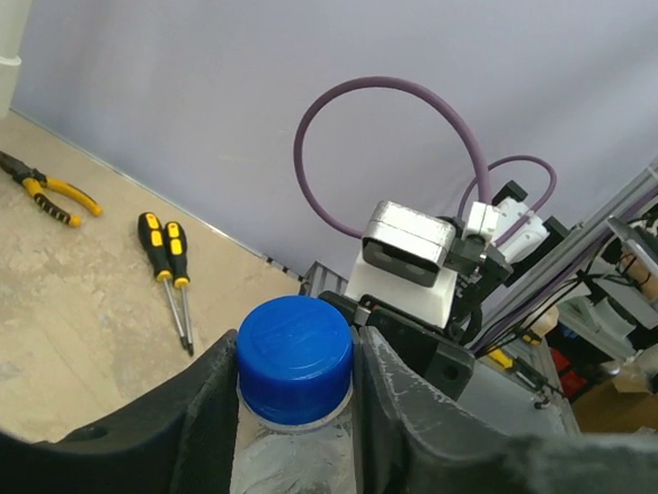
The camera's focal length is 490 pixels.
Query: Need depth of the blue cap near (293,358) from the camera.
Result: 0.119 m
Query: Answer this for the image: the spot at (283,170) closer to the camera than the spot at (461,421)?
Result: no
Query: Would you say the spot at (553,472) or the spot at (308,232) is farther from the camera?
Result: the spot at (308,232)
